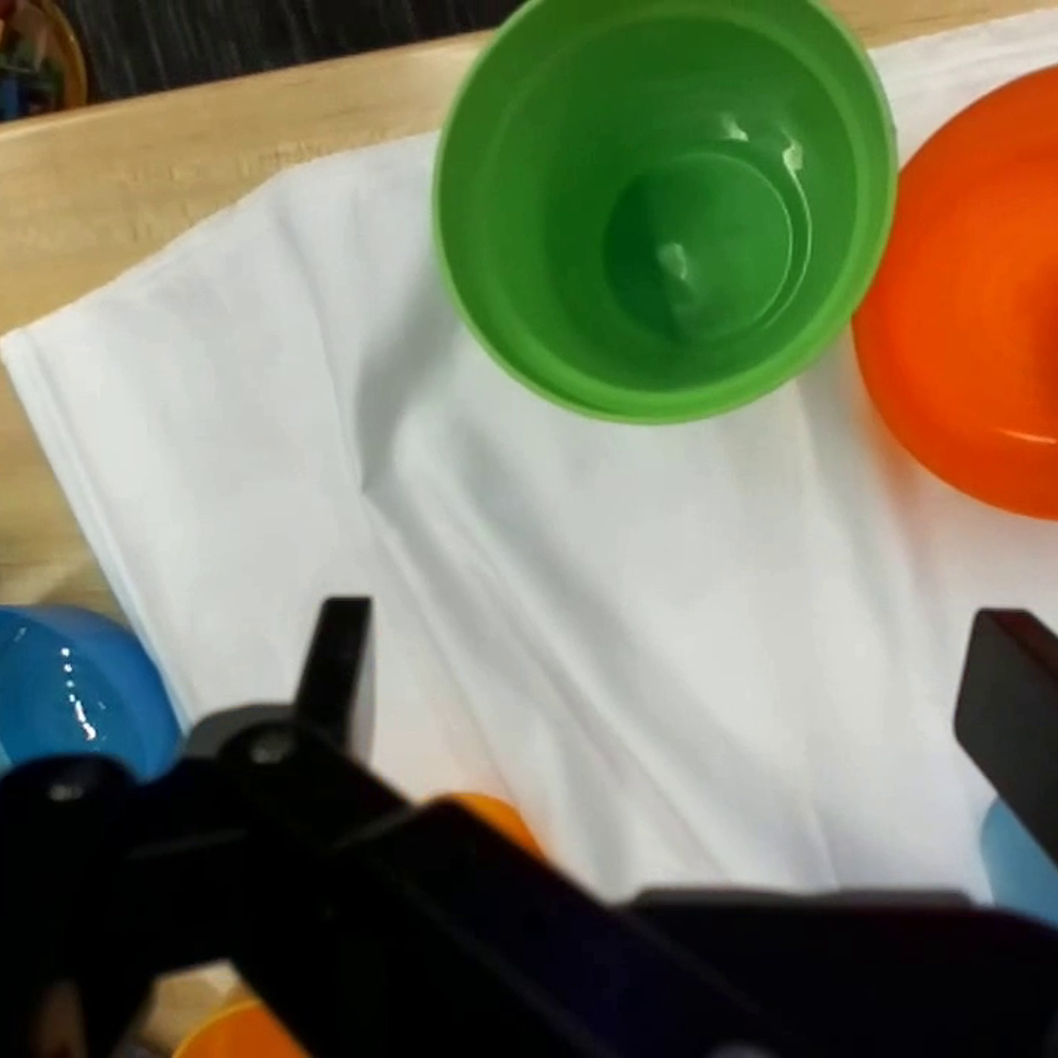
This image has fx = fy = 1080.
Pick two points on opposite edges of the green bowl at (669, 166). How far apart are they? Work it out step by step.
Physical size ≈ 9.0 cm
Opposite edges: (434, 211), (891, 211)
Size in pixels = 891 - 434 = 457 px
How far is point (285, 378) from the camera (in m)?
0.39
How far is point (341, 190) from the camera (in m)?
0.36
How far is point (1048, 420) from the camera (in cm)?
32.1
